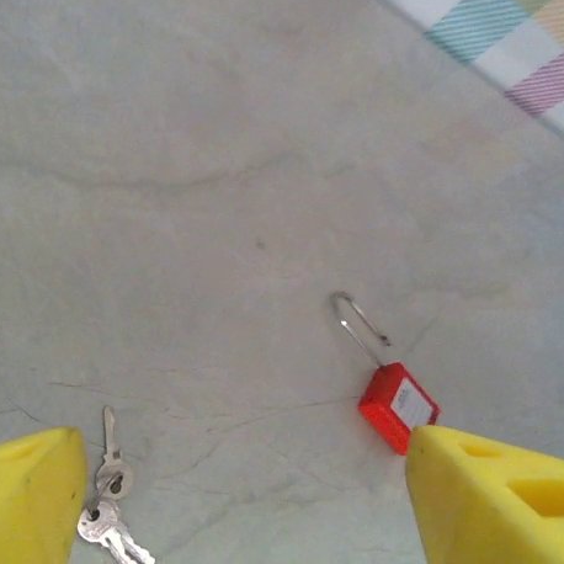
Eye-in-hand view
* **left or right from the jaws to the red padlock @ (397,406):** right
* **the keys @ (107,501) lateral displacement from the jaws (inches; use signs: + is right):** -2.3
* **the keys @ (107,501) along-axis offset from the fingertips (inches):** 2.9
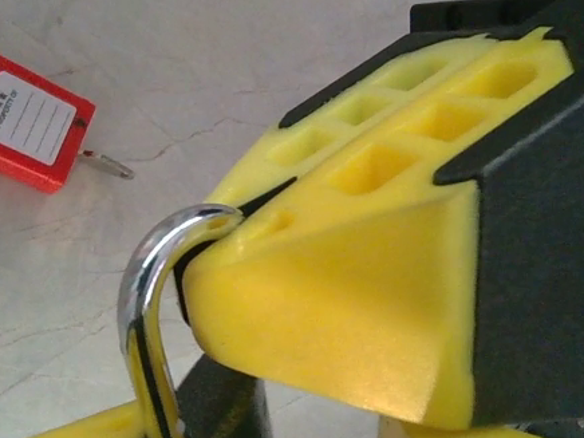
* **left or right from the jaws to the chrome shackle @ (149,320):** left
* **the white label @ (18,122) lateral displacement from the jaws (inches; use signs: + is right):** -3.8
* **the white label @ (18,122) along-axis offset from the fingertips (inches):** 5.0
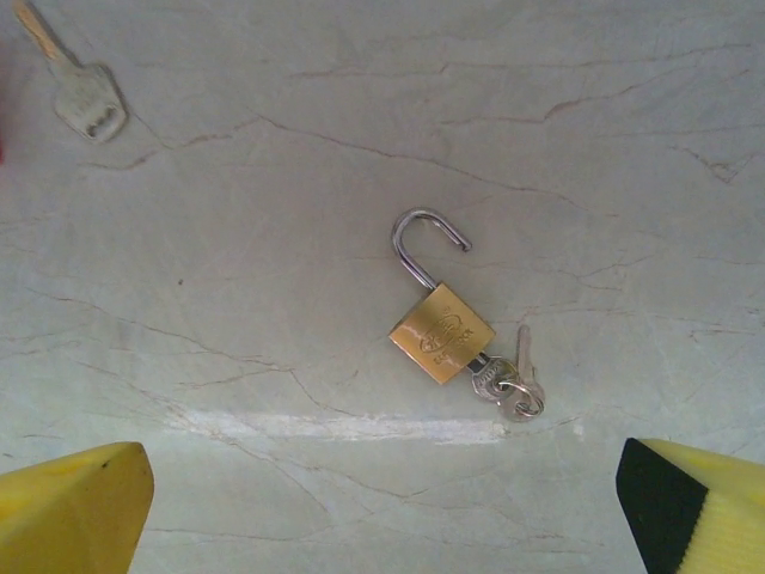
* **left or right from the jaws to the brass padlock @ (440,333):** right
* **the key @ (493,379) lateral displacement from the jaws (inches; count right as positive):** 1.5
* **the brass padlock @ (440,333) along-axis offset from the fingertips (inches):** 2.3
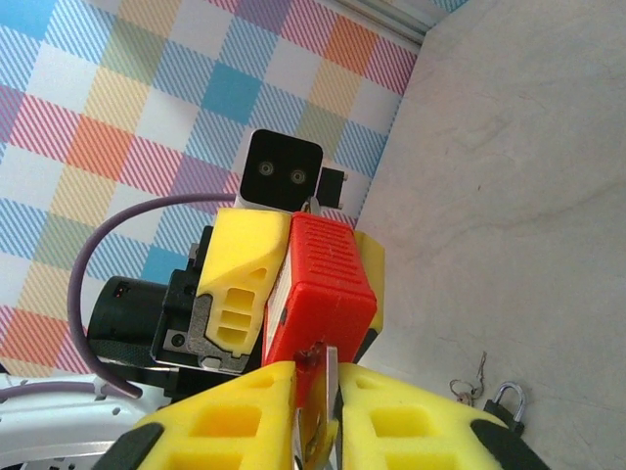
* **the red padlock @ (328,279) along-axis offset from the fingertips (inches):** 0.3
